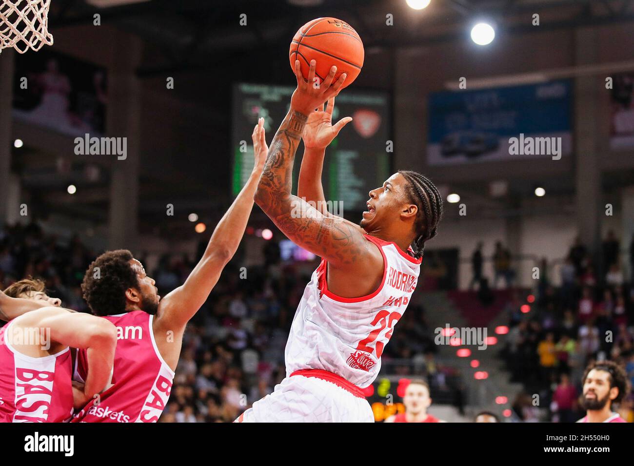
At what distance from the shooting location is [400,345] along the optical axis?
1352cm

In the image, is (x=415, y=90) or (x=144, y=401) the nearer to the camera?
(x=144, y=401)

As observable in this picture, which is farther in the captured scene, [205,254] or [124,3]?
[124,3]

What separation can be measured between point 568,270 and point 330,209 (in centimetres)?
551

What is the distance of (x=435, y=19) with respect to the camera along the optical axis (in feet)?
49.8

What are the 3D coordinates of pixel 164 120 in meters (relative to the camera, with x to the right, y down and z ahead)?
(-3.41, -2.52, 17.78)

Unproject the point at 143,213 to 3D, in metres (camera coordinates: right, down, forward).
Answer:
(-4.57, -0.52, 20.92)

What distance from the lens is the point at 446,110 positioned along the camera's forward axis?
16078 mm

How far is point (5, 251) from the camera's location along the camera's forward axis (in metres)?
11.9

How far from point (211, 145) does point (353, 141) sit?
18.7 ft

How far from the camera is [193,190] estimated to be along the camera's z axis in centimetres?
1928

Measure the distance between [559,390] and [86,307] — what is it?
283 inches

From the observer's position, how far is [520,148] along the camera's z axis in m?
15.2

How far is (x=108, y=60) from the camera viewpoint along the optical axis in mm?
16156

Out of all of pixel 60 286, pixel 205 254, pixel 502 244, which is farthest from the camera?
pixel 502 244

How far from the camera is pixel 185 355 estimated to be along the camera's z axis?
11898mm

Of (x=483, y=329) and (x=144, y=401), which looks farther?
(x=483, y=329)

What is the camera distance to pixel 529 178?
16.4 meters

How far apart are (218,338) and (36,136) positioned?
17.0ft

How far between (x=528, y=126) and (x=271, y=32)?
5472 millimetres

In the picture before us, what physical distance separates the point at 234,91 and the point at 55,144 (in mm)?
3633

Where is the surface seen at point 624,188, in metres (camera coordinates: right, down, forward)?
(6.56, -0.94, 16.92)
